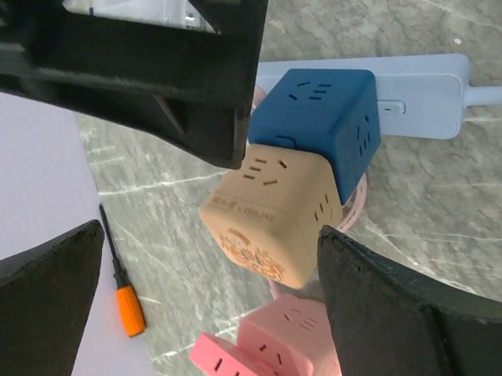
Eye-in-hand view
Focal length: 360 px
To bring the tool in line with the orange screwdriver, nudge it left.
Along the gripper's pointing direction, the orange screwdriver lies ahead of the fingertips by 10.1 centimeters.
